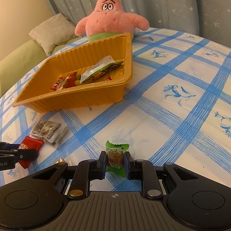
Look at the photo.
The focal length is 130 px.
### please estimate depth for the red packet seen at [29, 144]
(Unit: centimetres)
around 20.6 centimetres

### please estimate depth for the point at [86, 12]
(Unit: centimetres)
around 86.8 centimetres

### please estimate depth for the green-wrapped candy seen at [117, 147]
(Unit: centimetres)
around 14.4 centimetres

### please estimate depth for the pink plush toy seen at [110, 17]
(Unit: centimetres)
around 32.2 centimetres

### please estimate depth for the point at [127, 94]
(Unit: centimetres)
around 24.8 centimetres

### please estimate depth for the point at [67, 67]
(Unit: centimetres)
around 37.3 centimetres

